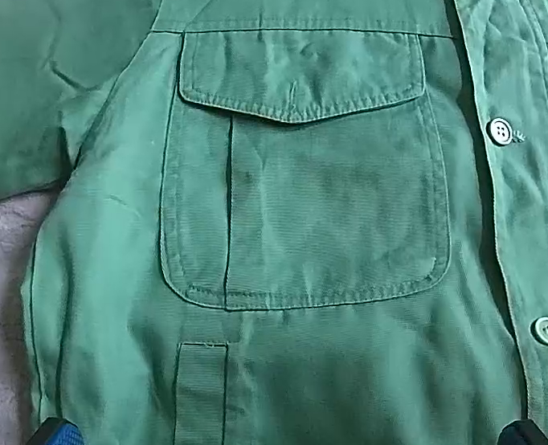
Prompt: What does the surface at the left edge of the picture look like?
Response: It is a pale, soft-looking surface with a slightly pinkish or greyish tint.

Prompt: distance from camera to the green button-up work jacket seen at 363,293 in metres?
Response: 0.206m

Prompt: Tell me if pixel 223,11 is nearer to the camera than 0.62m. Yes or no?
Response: yes

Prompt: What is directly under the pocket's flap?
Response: The body of the chest pocket

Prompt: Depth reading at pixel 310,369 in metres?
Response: 0.194m

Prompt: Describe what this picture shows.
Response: A close view of a green button-up garment lying on a pale surface, with a large flap pocket on its chest, pale buttons on the right, and dark gripper tips at the bottom corners.

